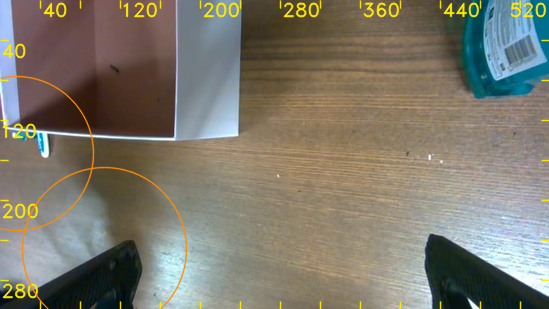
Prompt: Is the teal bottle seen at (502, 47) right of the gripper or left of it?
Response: Should be right.

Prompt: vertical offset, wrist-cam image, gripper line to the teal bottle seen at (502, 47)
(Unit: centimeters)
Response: Shift 6.2 cm up to line up.

